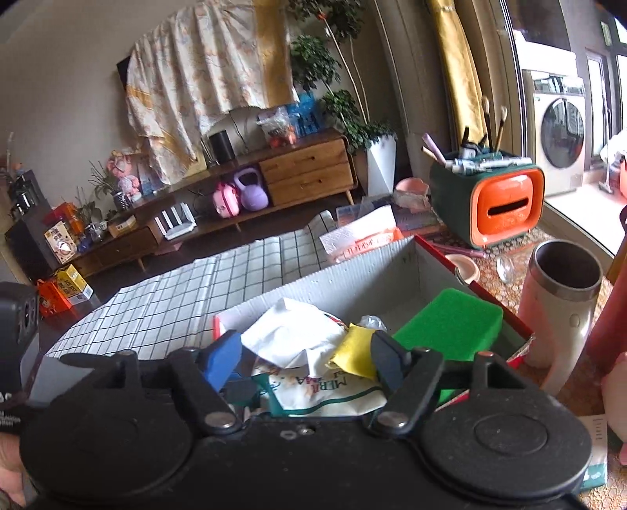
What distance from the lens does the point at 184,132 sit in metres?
1.560

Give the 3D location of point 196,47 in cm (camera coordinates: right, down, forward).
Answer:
(-66.9, -131.6, 129.5)

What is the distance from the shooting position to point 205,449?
0.147ft

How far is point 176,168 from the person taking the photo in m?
1.719

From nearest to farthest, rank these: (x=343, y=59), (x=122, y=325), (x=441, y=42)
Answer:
(x=122, y=325) < (x=441, y=42) < (x=343, y=59)

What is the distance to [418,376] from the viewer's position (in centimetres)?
7.8

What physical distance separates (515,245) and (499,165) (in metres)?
0.148

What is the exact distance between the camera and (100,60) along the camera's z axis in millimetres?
1252

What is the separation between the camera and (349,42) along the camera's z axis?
51.18 inches

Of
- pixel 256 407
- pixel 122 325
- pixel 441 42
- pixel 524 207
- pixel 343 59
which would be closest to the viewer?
pixel 256 407

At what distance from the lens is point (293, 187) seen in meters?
1.634

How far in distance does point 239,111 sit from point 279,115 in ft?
1.185

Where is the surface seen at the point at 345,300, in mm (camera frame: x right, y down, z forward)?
(47, 43, 369)

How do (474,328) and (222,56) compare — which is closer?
(474,328)

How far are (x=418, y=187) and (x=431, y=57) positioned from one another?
1189 mm

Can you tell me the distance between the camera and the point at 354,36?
1.261 metres

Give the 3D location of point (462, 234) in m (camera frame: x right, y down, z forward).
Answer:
(0.251, -0.053, 0.428)

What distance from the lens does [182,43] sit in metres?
1.254

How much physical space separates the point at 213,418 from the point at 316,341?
0.222m

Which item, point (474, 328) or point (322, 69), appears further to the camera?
point (322, 69)

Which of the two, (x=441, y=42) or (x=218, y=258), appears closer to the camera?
(x=218, y=258)

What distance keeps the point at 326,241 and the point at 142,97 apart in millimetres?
1764

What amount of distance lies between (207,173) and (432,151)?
155.1 centimetres
